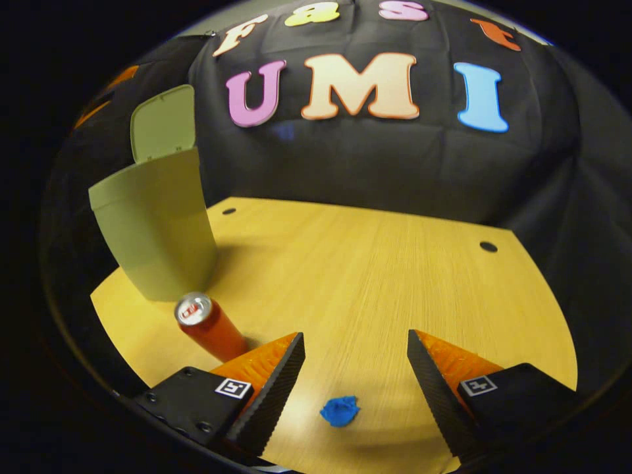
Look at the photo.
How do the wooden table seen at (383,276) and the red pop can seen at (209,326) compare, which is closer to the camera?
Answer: red pop can
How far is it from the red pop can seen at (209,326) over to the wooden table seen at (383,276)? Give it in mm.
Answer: 308
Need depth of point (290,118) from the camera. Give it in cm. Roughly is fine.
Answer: 59
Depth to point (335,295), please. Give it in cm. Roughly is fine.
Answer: 34
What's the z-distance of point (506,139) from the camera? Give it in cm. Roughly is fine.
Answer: 36
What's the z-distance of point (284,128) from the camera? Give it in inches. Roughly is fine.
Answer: 24
